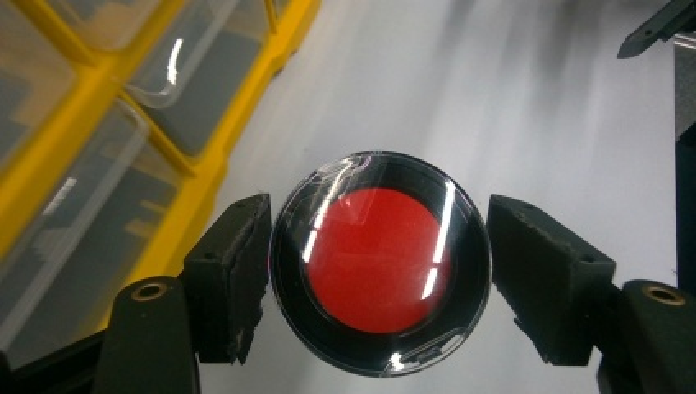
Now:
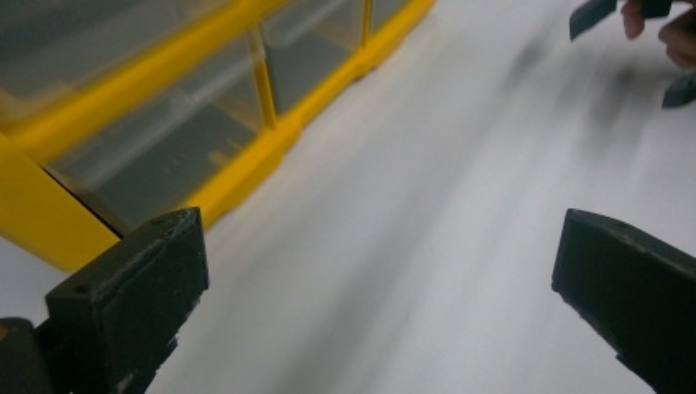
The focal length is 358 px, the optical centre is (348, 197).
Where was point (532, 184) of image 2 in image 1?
[489, 163]
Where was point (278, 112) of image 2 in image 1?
[191, 156]
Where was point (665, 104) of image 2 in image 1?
[621, 55]
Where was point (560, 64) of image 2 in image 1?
[500, 1]
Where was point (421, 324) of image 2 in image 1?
hidden
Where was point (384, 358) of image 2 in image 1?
out of view
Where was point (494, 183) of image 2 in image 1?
[451, 171]
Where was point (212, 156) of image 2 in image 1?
[130, 242]
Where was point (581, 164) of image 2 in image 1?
[536, 127]
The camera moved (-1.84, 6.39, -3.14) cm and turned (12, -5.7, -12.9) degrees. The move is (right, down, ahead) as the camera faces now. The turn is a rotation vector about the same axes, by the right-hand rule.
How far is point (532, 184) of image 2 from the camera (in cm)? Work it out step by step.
Same point in image 1: (489, 163)
Lens distortion: small
Corrected for the turn = (489, 163) rotated by (-12, 5.7, 12.9) degrees = (529, 276)
Shift in y = 276 − 184 = 92 px
Pixels from centre = 276 − 197 = 79 px
Depth = (focal length × move down − pixels from centre × move ahead) / shift = (358 × 6.39 − 79 × (-3.14)) / 92 = (2287.62 − (-248.06)) / 92 = 2535.68 / 92 = 27.6 cm
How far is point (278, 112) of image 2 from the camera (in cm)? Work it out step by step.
Same point in image 1: (191, 156)
Lens distortion: small
Corrected for the turn = (191, 156) rotated by (-12, 5.7, 12.9) degrees = (237, 202)
Shift in y = 202 − 112 = 90 px
Pixels from centre = 202 − 197 = 5 px
Depth = (focal length × move down − pixels from centre × move ahead) / shift = (358 × 6.39 − 5 × (-3.14)) / 90 = (2287.62 − (-15.7)) / 90 = 2303.32 / 90 = 25.6 cm
